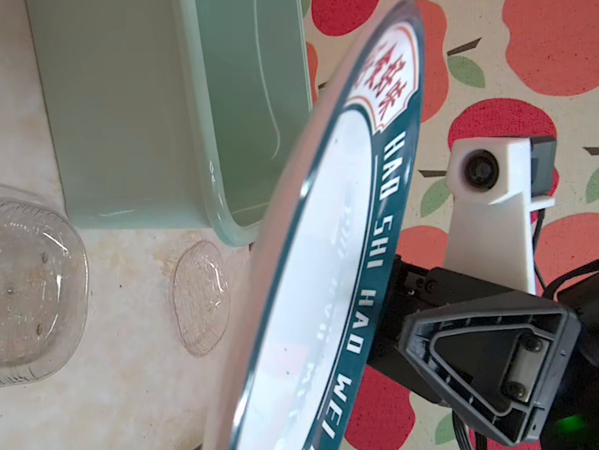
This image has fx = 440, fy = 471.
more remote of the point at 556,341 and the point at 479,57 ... The point at 479,57
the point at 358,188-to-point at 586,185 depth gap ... 0.539 metres
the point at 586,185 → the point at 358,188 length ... 0.648 metres
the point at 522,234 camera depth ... 0.267 metres
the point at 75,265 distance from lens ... 0.404 metres
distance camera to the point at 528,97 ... 0.728 metres
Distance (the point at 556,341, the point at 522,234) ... 0.060 metres
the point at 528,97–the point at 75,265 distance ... 0.662 metres
